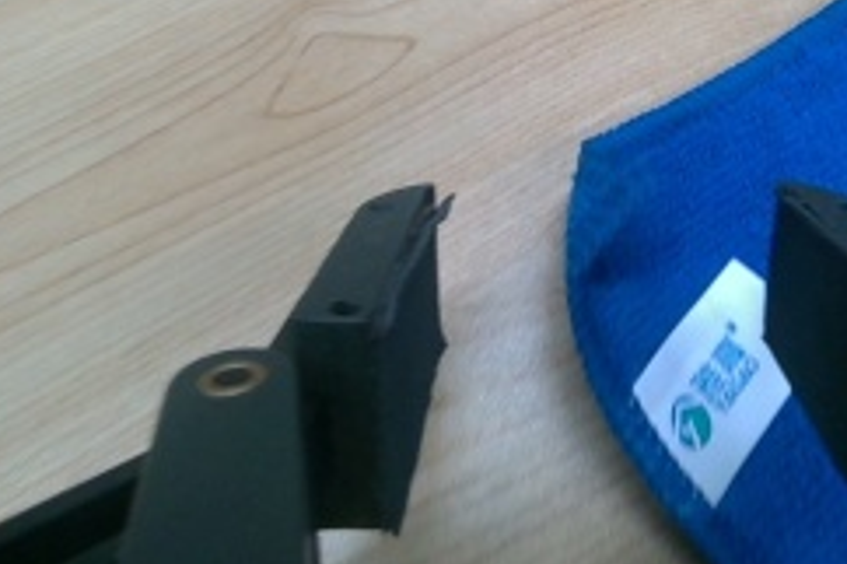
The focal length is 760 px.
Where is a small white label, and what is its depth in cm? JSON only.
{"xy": [712, 390], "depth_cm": 12.2}
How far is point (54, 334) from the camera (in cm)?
12.1
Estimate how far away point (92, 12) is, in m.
0.15
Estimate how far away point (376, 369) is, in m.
0.07
